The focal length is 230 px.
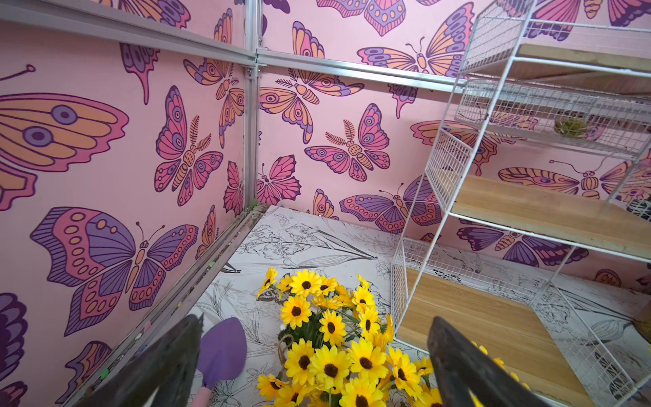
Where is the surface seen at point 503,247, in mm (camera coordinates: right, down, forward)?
(566, 135, 682)

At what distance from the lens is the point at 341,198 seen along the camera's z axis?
74.0cm

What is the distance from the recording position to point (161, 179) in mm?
403

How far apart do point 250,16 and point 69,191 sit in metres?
0.53

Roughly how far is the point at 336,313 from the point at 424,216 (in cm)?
52.4

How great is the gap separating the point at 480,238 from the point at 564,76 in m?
0.52

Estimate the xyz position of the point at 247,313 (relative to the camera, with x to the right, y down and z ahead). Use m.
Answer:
(-0.120, 0.190, 0.406)

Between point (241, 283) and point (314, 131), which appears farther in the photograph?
point (314, 131)

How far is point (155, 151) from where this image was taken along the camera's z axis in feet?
1.25

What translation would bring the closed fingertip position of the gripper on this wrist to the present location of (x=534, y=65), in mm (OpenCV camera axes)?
(225, -179, 138)

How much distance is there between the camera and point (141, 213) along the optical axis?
37.4 centimetres

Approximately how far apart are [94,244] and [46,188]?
0.09 metres

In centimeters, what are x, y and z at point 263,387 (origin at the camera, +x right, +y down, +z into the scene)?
(-5.2, 18.1, 23.5)

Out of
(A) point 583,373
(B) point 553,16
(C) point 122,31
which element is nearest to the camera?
(C) point 122,31

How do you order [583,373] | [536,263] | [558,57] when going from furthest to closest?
[536,263]
[583,373]
[558,57]

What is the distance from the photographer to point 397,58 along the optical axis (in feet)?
1.86

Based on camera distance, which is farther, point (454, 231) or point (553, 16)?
point (454, 231)

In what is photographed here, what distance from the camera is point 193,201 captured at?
50.5 centimetres

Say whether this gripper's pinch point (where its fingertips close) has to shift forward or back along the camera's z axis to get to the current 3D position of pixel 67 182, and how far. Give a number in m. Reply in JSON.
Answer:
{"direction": "forward", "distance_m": 0.167}

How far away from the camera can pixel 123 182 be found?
0.33 meters

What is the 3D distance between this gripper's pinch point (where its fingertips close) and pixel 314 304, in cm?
21.6

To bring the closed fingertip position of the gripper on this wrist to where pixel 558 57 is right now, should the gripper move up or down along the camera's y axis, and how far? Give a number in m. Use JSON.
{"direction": "up", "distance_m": 0.174}

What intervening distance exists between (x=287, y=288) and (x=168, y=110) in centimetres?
34.4

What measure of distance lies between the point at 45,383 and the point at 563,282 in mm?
1048

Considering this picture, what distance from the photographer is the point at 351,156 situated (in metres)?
0.68

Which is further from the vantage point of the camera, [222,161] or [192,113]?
[222,161]

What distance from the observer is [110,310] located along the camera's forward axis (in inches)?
13.73
